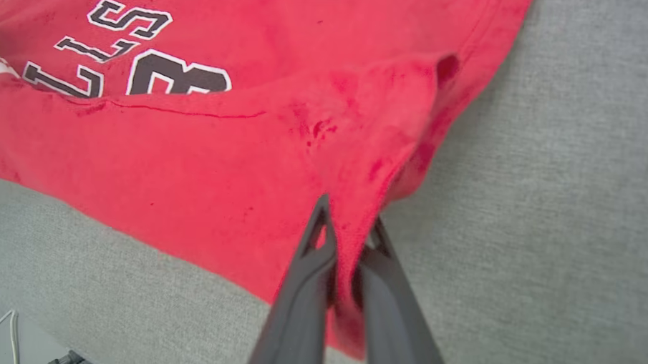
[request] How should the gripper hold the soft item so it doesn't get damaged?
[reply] Pinch a fold gently, without yanking.
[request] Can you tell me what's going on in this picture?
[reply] A dark gripper is pinching part of a red piece of clothing with black and white lettering, spread on a grey surface.
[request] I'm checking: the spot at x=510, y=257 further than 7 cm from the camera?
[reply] yes
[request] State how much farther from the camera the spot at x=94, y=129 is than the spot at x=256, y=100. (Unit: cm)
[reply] Approximately 3.1 cm.
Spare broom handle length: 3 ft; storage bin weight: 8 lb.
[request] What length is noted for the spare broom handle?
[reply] The spare broom handle is noted as 3 ft long.
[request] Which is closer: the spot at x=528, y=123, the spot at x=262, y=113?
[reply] The spot at x=528, y=123 is closer to the camera.
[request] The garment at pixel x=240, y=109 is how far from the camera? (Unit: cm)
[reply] 19.0 cm.
